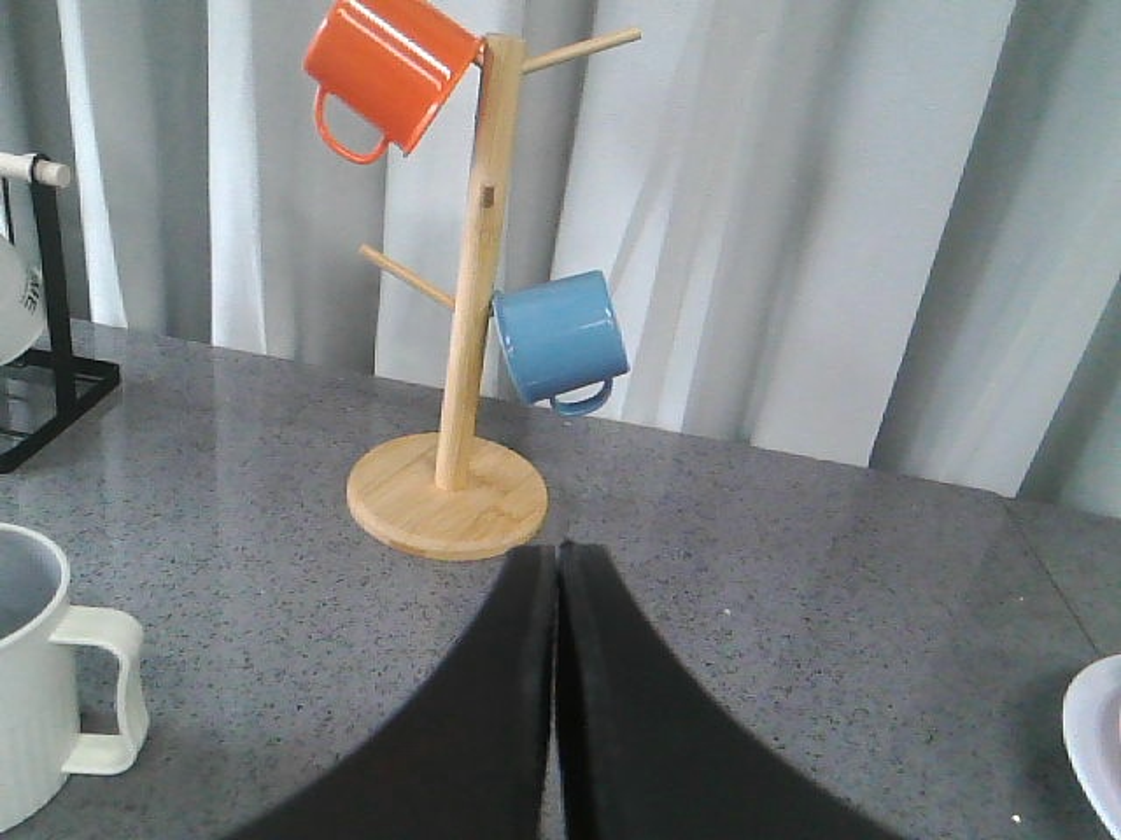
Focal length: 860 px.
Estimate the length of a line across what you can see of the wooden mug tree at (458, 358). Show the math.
Actual size ≈ 29.3 cm
Edges: (419, 555), (521, 40)
Size in pixels = √((521 − 419)² + (555 − 40)²) = 525 px
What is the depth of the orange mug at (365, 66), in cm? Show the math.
Actual size ≈ 7.3 cm
Edges: (316, 33), (435, 113)
Size in pixels = √((435 − 316)² + (113 − 33)²) = 143 px
Distance = focal length × actual size ÷ size in pixels = 860 × 7.3 ÷ 143 = 43.9 cm
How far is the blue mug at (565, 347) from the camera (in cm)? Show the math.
Actual size ≈ 6.8 cm
Edges: (506, 361), (620, 335)
Size in pixels = √((620 − 506)² + (361 − 335)²) = 117 px
Distance = focal length × actual size ÷ size in pixels = 860 × 6.8 ÷ 117 = 50.0 cm
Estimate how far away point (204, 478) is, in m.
0.550
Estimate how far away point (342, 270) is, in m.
0.711
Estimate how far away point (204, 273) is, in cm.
71.2
